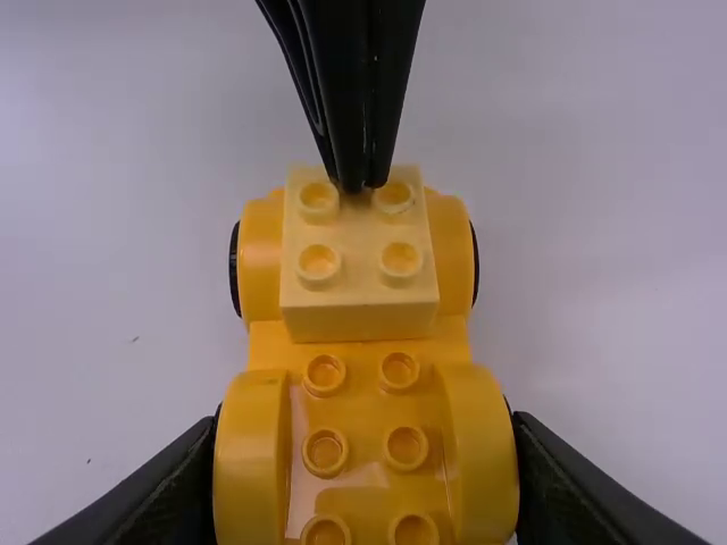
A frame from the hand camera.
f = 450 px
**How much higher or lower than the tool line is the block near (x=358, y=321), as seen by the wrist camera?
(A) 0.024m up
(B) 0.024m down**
A

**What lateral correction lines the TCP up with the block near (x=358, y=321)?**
0.002m left

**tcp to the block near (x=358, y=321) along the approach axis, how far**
0.009m

